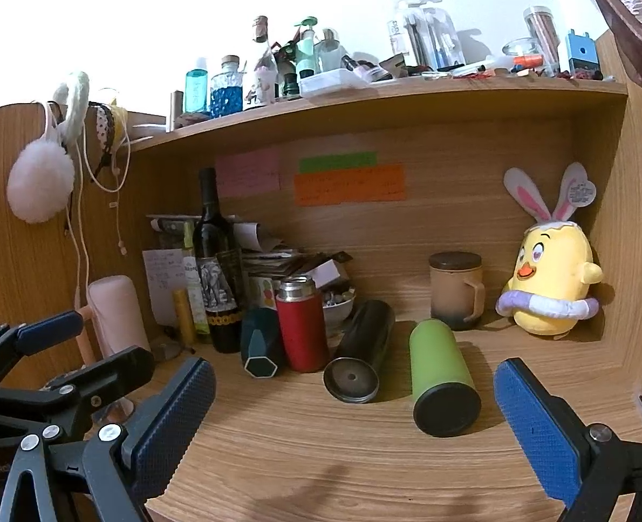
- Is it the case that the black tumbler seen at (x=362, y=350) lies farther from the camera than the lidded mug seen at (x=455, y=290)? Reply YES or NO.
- NO.
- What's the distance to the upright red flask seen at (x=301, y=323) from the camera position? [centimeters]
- About 42.6 centimeters.
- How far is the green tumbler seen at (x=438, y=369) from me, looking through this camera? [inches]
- About 11.9 inches.
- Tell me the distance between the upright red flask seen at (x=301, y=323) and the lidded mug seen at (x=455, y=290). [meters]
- About 0.241 meters.
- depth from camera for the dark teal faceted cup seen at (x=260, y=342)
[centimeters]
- About 43.6 centimeters.
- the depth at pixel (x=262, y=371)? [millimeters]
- About 432 millimeters.
